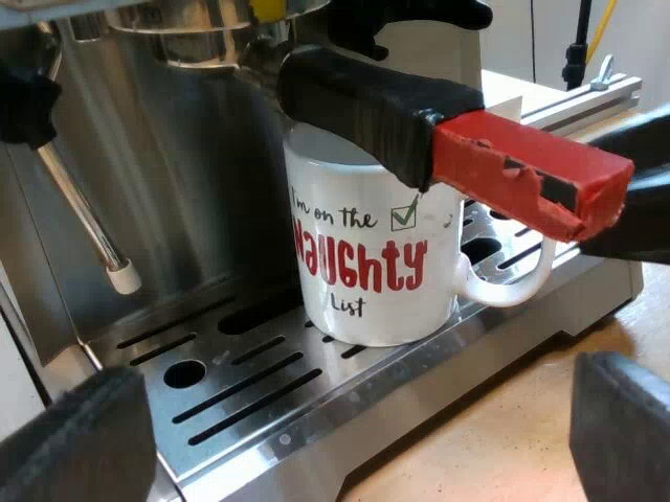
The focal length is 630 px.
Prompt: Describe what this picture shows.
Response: A white mug with "I'm on the Naughty List" printed on it sits on the drip tray of a metal espresso machine, below a black handle with a red end, with dark gripper fingers at the edges of the view.

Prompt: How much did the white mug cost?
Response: I can't tell the mug's price from the photo.

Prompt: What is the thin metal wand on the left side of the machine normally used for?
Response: Steaming and frothing milk.

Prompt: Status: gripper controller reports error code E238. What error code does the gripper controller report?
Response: E238

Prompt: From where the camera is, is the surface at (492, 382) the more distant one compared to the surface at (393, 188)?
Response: yes

